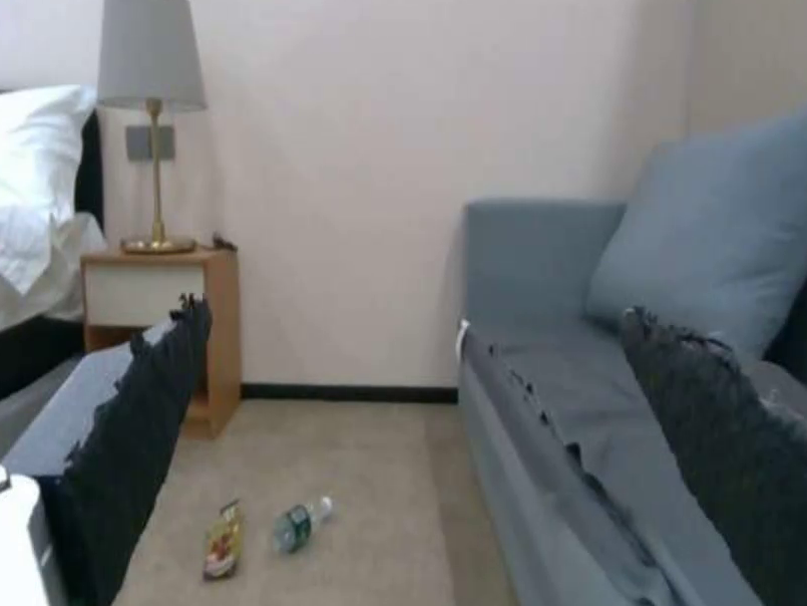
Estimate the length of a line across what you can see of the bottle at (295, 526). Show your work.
Real size: about 16.5 cm
Endpoints: (273, 542), (332, 503)
Apparent size = sqrt((332 - 273)^2 + (542 - 503)^2) = 71 px
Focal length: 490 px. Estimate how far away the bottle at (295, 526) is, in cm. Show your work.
Depth = focal length * real size / apparent size = 490 * 16.5 / 71 = 113.9 cm
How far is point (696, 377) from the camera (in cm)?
9.4
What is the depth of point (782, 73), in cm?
129.4
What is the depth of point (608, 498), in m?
0.587
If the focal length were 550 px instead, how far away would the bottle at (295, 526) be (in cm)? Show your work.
Depth = focal length * real size / apparent size = 550 * 16.5 / 71 = 127.8 cm
